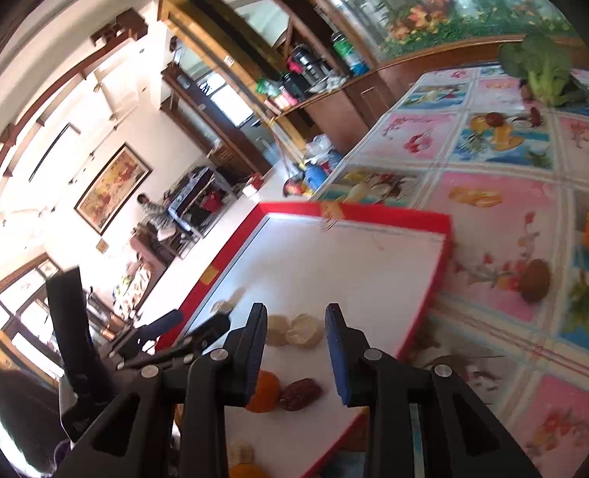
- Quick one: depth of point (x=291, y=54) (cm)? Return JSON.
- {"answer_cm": 152.2}
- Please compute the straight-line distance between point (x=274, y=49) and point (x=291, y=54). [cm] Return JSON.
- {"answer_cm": 27.5}
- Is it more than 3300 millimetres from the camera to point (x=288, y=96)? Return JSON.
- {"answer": false}
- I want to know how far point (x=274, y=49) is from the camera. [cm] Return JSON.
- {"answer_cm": 164.2}
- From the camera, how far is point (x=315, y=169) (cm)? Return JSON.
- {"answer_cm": 164.7}
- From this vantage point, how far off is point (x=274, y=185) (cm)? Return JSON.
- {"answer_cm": 301.5}
